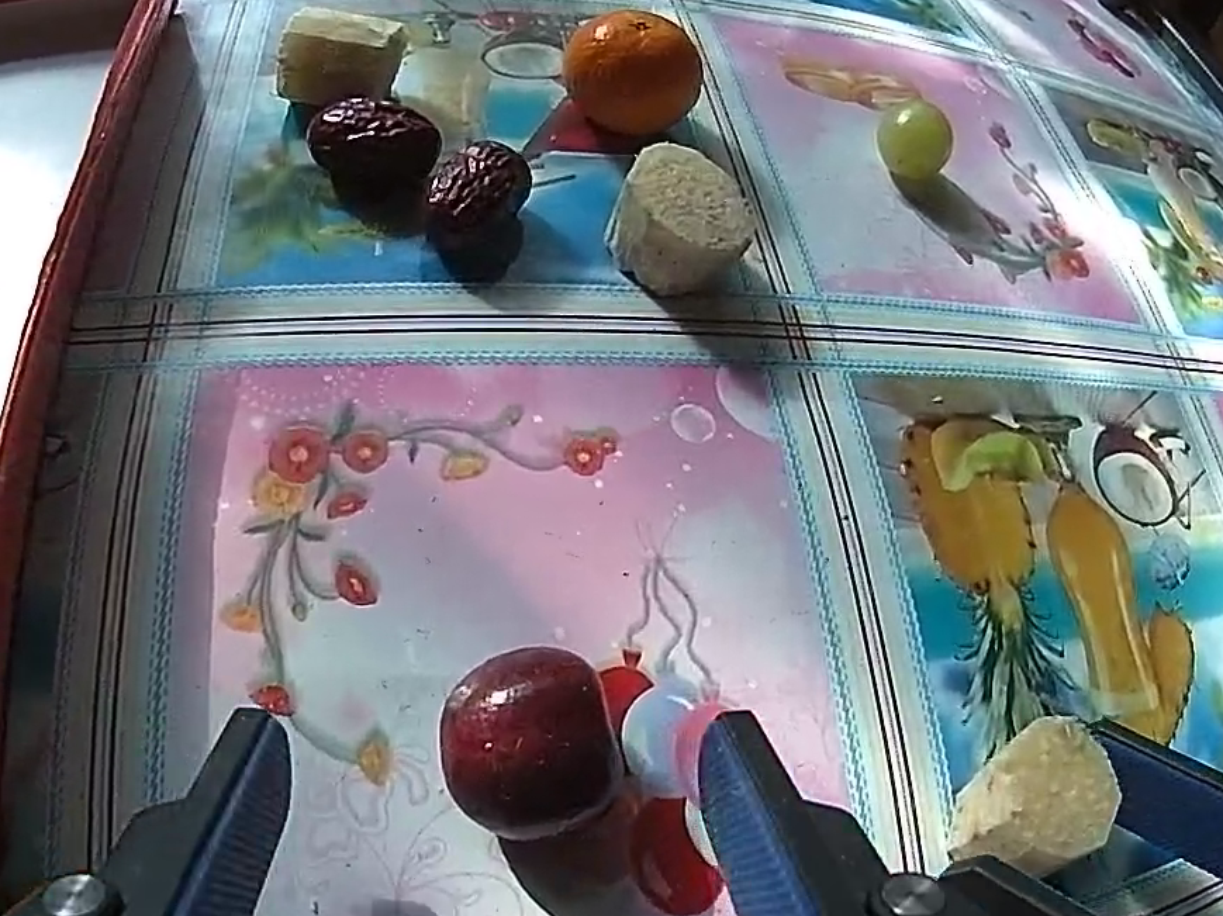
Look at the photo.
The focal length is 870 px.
**Would the glossy dark red fruit seen at (531,766) make it through a 5 cm-wide passage? True or false?**
true

